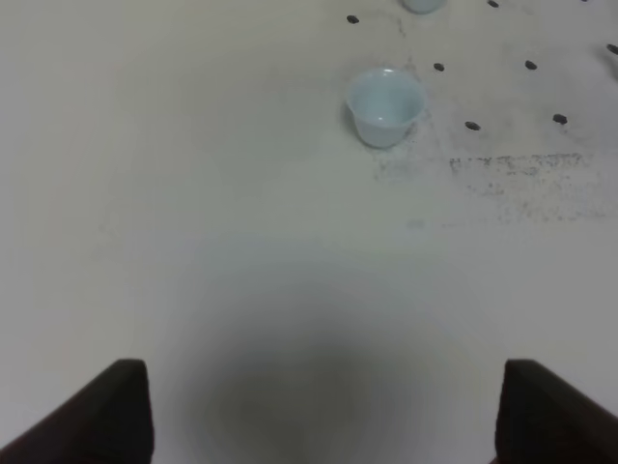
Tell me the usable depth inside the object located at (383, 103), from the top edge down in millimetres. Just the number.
31
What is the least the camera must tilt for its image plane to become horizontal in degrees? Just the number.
33
